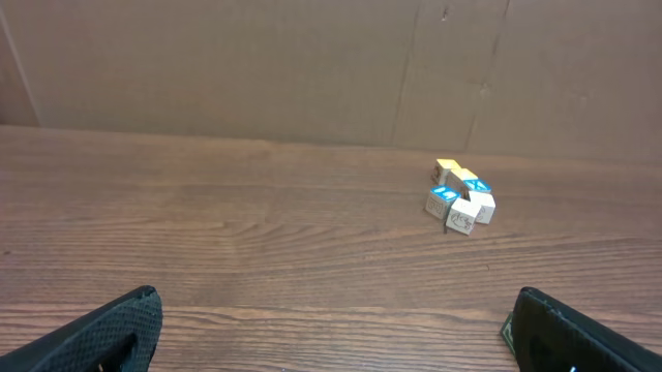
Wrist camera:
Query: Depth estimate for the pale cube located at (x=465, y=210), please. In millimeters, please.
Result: 404
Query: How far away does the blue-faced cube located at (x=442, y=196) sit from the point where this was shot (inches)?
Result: 16.8
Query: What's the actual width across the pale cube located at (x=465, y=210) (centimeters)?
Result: 3.1
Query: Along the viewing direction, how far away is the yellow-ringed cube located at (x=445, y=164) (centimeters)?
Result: 50.9
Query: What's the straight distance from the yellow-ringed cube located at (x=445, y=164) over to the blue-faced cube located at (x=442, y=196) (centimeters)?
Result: 9.8
